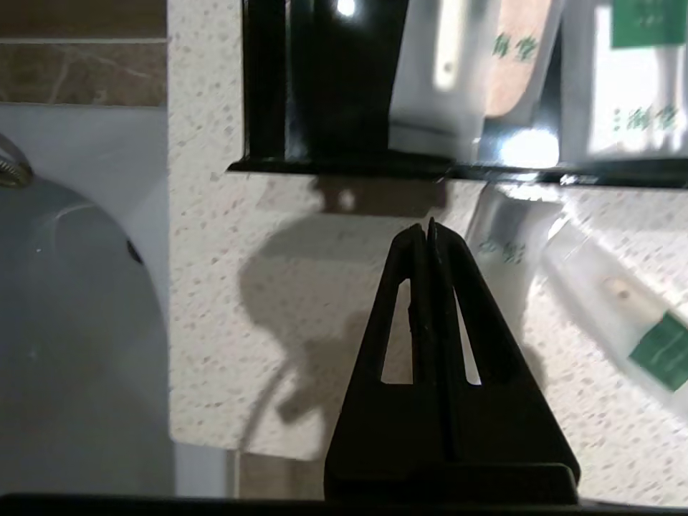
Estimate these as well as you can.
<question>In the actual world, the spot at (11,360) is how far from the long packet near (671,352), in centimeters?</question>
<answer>Around 123.0 centimeters.</answer>
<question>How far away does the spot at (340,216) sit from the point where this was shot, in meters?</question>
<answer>Around 0.239 meters.</answer>
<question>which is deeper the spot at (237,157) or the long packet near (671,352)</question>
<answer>The spot at (237,157).</answer>
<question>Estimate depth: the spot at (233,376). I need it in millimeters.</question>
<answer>Around 263 millimeters.</answer>
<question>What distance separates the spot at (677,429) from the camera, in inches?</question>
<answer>Around 8.3 inches.</answer>
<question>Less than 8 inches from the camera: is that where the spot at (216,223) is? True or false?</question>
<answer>False.</answer>
